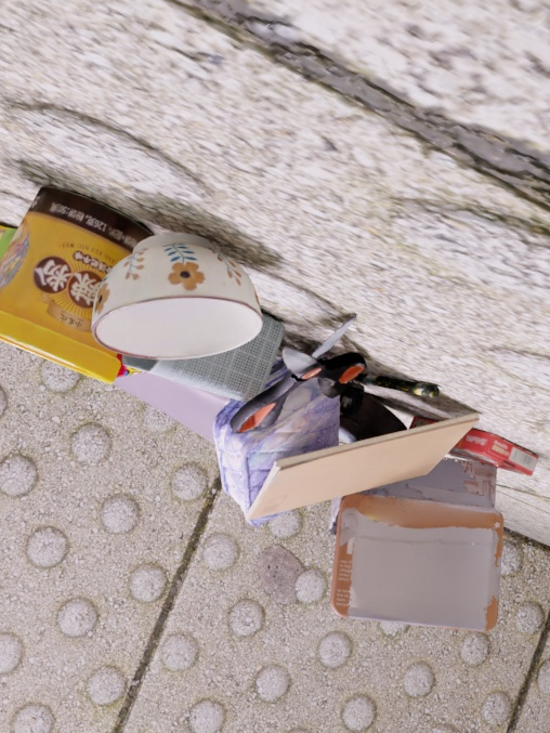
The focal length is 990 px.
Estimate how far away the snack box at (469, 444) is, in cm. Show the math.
Opposite edges: (411, 423), (536, 464)
Real size ~ 15.2 cm
Size in pixels = sqrt((536 - 411)**2 + (464 - 423)**2) = 132 px
Depth = focal length * real size / size in pixels = 990 * 15.2 / 132 = 114.0 cm
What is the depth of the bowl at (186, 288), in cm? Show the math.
Opposite edges: (91, 312), (261, 312)
Real size ~ 11.5 cm
Size in pixels = 261 - 91 = 170 px
Depth = focal length * real size / size in pixels = 990 * 11.5 / 170 = 67.0 cm
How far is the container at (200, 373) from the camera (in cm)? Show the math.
Opposite edges: (130, 369), (281, 322)
Real size ~ 14.2 cm
Size in pixels = sqrt((281 - 130)**2 + (369 - 322)**2) = 158 px
Depth = focal length * real size / size in pixels = 990 * 14.2 / 158 = 89.0 cm
